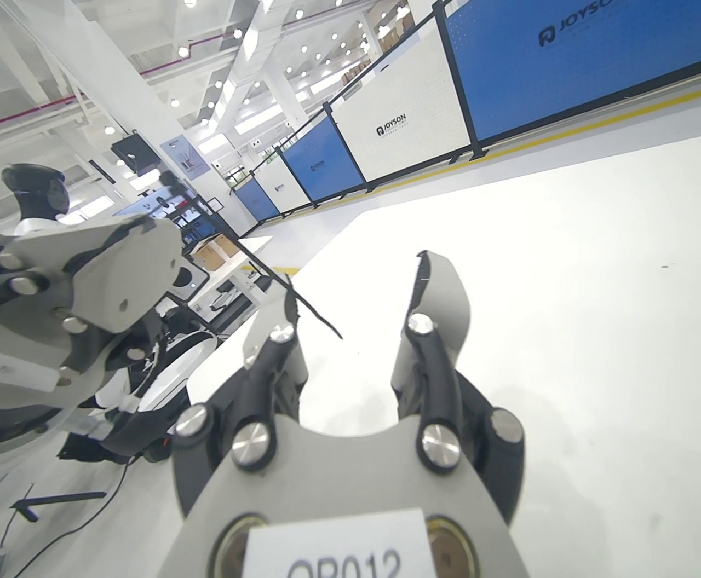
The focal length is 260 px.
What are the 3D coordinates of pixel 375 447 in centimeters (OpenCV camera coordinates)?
(0.5, 4.1, 5.8)

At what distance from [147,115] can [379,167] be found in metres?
3.43

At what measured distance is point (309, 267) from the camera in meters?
0.59

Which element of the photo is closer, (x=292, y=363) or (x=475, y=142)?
(x=292, y=363)

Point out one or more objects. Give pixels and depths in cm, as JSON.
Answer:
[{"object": "white label", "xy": [333, 541], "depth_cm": 4.4}]

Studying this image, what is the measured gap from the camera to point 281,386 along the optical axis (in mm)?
75

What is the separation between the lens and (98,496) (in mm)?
1377

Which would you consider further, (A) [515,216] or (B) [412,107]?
(B) [412,107]

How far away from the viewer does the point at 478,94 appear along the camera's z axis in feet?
6.12

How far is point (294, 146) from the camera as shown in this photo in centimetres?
335.1

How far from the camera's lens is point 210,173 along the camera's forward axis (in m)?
4.09

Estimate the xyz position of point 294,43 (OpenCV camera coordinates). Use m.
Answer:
(-1.242, -4.690, 4.953)

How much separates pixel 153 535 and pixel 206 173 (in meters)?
4.42

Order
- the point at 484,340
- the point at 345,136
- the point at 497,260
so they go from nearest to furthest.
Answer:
the point at 484,340 → the point at 497,260 → the point at 345,136

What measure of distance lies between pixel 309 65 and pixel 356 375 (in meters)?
6.79

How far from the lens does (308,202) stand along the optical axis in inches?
151.18

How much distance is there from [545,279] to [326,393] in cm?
25.3

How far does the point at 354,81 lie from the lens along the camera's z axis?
2395 mm
